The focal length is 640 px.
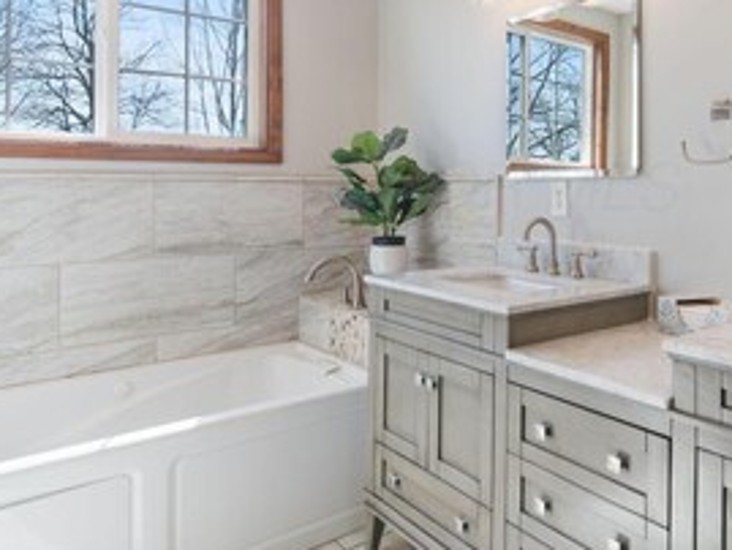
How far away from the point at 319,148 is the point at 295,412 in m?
1.36

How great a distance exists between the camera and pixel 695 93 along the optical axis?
1.64 metres

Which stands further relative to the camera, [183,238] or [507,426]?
[183,238]

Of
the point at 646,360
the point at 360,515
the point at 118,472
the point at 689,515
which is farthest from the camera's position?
the point at 360,515

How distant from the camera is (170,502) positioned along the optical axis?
2237mm

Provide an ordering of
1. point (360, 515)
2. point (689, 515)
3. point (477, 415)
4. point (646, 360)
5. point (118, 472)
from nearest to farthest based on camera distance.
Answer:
point (689, 515)
point (646, 360)
point (477, 415)
point (118, 472)
point (360, 515)

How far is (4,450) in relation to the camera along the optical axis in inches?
108

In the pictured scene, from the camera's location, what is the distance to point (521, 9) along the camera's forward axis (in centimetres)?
227

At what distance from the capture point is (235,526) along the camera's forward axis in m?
2.33

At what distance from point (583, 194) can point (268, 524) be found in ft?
5.02

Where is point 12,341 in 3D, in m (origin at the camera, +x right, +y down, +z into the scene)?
(-1.22, 0.20, 2.75)

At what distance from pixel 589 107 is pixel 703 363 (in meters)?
1.18

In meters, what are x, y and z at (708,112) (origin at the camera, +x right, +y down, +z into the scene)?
(0.99, -0.46, 1.60)

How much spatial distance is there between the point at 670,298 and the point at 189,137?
2.18 m

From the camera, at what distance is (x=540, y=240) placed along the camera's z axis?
89.7 inches

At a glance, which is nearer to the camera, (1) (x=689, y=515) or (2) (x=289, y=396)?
(1) (x=689, y=515)

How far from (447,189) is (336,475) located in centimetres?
121

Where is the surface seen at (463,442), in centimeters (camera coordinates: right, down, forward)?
(30, 45, 181)

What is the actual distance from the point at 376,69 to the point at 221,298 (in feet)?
4.40

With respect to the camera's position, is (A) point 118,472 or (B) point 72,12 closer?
(A) point 118,472

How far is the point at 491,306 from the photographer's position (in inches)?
64.8

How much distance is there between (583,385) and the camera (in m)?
1.39

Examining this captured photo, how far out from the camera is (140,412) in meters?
2.88
